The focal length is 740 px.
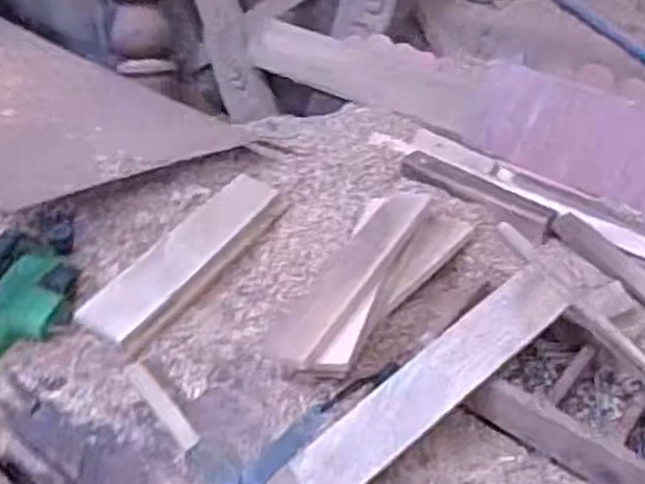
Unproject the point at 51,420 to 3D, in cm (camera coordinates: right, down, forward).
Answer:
(-36.9, 24.8, 107.1)

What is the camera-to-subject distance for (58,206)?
1.320 meters

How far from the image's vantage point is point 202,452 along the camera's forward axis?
3.237ft

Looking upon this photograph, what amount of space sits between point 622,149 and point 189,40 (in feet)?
4.317

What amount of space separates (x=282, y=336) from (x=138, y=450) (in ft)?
0.842

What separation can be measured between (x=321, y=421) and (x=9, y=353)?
48.3 cm

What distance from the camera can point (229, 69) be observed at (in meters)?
1.892

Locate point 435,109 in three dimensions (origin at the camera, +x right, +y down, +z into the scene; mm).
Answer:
(241, -283, 1564)

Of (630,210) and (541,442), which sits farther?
(630,210)

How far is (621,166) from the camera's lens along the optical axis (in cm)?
120.1

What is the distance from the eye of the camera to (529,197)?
121.7 centimetres

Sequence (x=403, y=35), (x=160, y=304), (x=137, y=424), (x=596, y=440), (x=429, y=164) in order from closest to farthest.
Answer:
(x=596, y=440)
(x=137, y=424)
(x=160, y=304)
(x=429, y=164)
(x=403, y=35)

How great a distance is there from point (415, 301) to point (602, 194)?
15.18 inches

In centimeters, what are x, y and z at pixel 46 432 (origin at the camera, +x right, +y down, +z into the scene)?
(-37.6, 26.3, 107.1)

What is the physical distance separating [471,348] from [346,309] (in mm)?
217

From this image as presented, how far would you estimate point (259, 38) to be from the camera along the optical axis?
1.823 meters

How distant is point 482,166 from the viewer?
1.346m

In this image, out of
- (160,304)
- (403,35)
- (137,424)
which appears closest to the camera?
(137,424)

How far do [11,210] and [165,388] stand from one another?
46.9 centimetres

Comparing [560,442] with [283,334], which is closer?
[560,442]

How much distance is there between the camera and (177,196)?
51.57 inches

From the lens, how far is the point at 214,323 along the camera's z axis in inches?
46.08

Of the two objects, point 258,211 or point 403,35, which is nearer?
point 258,211
